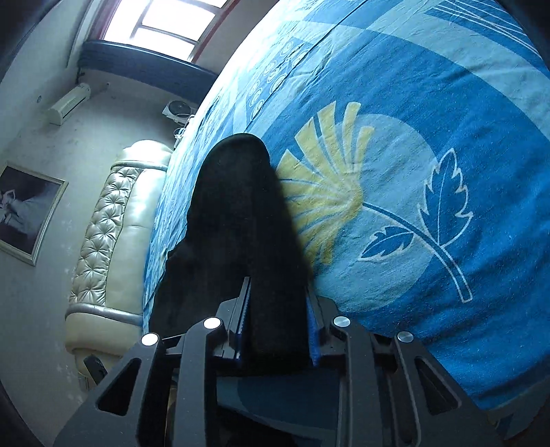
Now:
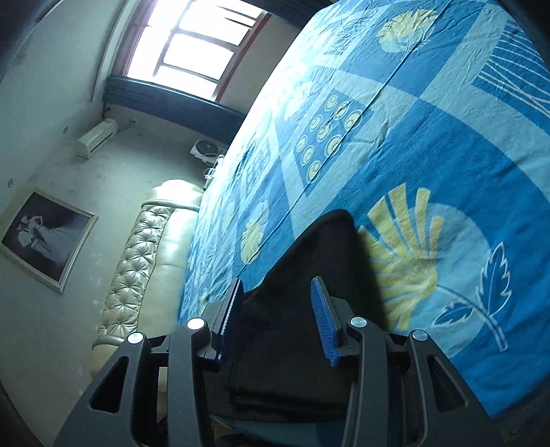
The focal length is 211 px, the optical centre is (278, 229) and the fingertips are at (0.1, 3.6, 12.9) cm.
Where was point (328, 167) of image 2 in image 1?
[270, 102]
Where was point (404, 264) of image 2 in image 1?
[326, 182]
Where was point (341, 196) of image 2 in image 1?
[274, 124]
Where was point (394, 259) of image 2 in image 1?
[316, 178]
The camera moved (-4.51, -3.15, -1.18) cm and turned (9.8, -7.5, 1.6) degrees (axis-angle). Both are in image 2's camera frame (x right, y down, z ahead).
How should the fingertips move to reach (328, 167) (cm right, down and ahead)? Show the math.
In image 1: (270, 102)
Lens distortion: too large to triangulate
Estimated depth ≈ 24.1 cm
Right of the camera ≈ 6.1 cm
Down from the camera ≈ -7.4 cm
From the fingertips = (right, down, depth) − fingertips = (6.1, -7.4, 24.1) − (0.1, 3.6, 12.9) = (6.0, -11.0, 11.2) cm
If I closed now, would that point be between the fingertips? no
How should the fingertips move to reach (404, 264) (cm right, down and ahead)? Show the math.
In image 1: (326, 182)
Lens distortion: too large to triangulate
Estimated depth ≈ 12.4 cm
Right of the camera ≈ 8.6 cm
Down from the camera ≈ 2.4 cm
From the fingertips = (right, down, depth) − fingertips = (8.6, 2.4, 12.4) − (0.1, 3.6, 12.9) = (8.5, -1.2, -0.5) cm
If I closed now, would that point be between the fingertips? no
